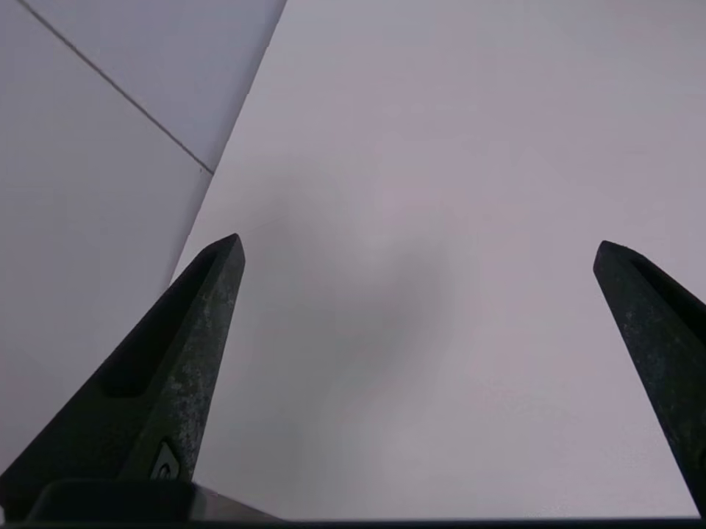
How far into the scene is the point at column 359, row 389, counting from the camera? Give it in cm. The camera sees the point at column 359, row 389 at a depth of 26.8 centimetres.
which one closer to camera, the point at column 179, row 200 or the point at column 682, row 164? When the point at column 179, row 200 and the point at column 682, row 164 are compared by distance to the camera, the closer is the point at column 682, row 164.
Estimate the distance from the camera to the point at column 165, row 360. Give it in cm. The camera sees the point at column 165, row 360 at a depth of 8.2 centimetres.
Camera-to-point at column 606, row 175 range? Give it in cm. Along the camera's viewing axis, the point at column 606, row 175 is 27.1 centimetres out.
The point at column 224, row 445 is less than 40 centimetres from camera, true? (Y/N) Y
The point at column 306, row 357 is how far from the camera? Give it in cm. From where the picture was taken, the point at column 306, row 357 is about 28.3 centimetres away.
